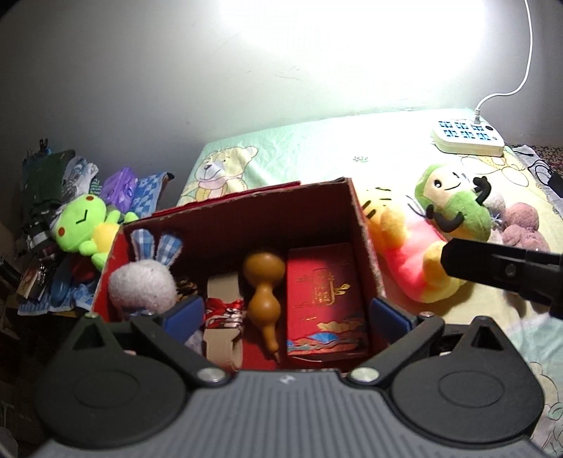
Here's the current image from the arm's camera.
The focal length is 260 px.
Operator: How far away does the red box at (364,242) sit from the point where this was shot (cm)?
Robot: about 21.2 cm
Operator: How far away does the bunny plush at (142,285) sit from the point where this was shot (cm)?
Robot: about 23.2 cm
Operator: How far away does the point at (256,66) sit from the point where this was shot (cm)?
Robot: about 51.3 cm
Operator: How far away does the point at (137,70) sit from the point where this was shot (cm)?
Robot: about 47.9 cm
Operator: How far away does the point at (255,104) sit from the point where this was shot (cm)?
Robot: about 59.1 cm
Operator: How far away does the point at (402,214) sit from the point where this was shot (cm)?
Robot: about 26.1 cm
